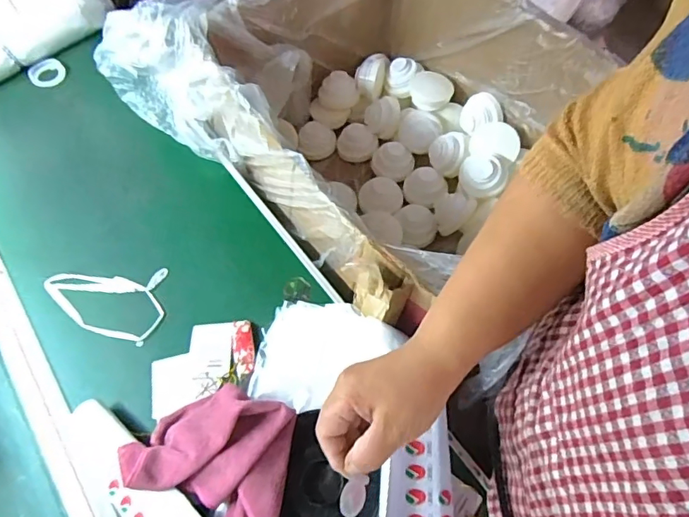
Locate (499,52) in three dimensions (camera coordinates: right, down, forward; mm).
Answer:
(269, -358, 843)

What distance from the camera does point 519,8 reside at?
0.75 metres

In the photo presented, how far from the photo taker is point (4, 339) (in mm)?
628

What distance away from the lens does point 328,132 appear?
106.5 cm

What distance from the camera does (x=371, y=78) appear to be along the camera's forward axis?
1.02 meters

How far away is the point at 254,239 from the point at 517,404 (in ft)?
1.41

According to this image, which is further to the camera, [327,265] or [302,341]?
[327,265]

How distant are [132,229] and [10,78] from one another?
0.41m

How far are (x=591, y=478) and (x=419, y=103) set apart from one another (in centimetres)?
82.5

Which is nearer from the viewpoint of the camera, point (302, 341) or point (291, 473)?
point (291, 473)

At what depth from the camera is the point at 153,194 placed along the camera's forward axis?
760 millimetres

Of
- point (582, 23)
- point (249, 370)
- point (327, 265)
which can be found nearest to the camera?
point (249, 370)

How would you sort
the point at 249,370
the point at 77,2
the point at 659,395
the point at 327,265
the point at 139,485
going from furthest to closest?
1. the point at 77,2
2. the point at 327,265
3. the point at 249,370
4. the point at 139,485
5. the point at 659,395

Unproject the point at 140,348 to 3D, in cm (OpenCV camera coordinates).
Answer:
(-25.3, 11.2, 61.1)

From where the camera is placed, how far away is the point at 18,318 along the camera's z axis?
638 millimetres

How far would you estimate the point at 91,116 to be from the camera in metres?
0.85

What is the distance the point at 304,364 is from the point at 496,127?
59.6cm

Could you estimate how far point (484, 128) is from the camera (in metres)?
0.91

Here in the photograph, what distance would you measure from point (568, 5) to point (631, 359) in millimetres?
1708

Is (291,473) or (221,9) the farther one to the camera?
(221,9)

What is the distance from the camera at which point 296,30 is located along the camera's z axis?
88.2cm

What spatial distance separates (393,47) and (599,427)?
94.0 centimetres

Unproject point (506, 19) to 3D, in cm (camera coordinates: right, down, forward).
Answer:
(26.1, -38.2, 77.8)
